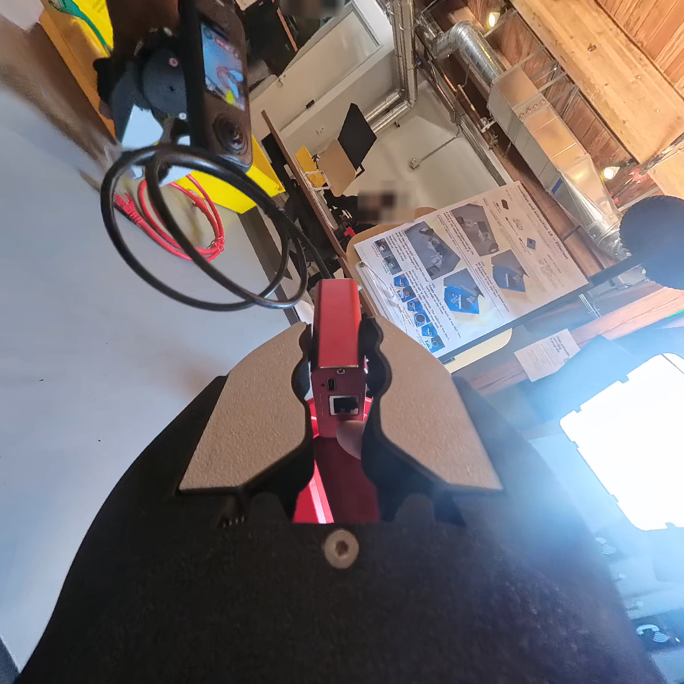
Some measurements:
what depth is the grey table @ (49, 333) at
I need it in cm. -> 18.8 cm, roughly.
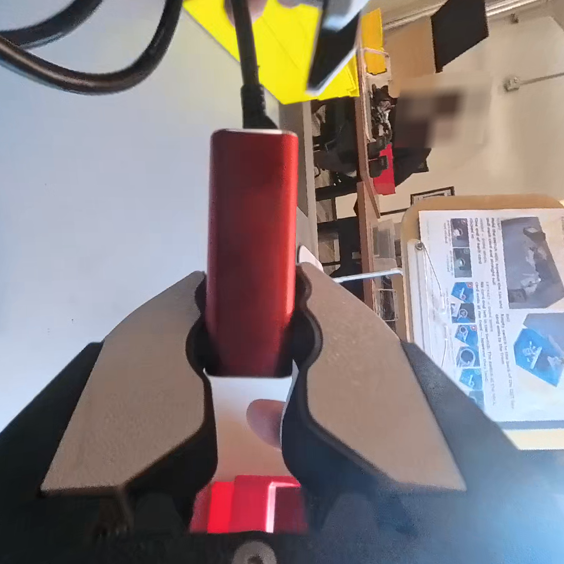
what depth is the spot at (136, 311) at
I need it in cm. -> 10.1 cm, roughly.
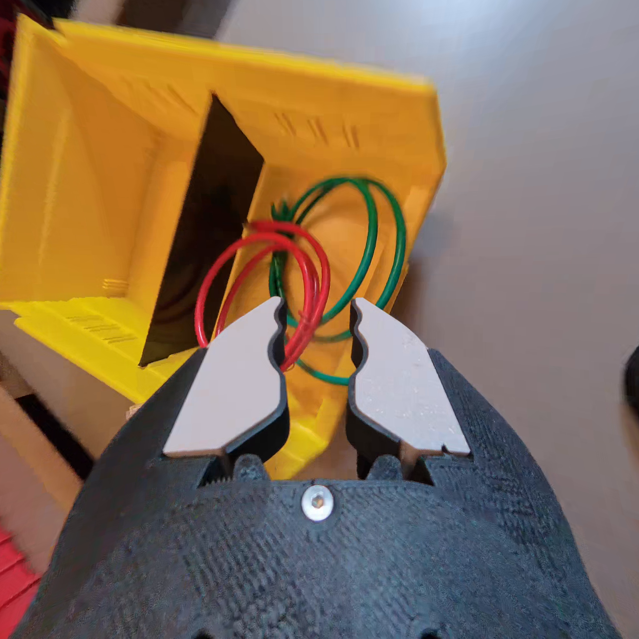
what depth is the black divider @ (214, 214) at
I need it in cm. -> 21.0 cm, roughly.
